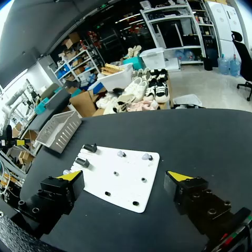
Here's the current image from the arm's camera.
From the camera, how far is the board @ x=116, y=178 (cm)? Roughly 27.0 cm.
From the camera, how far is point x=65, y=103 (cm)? Roughly 138.4 cm.
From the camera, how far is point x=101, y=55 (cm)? Roughly 299.1 cm.
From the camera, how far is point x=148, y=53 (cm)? Roughly 107.6 cm.
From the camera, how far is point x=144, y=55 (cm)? Roughly 111.4 cm.
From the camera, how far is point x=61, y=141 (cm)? Roughly 47.5 cm.
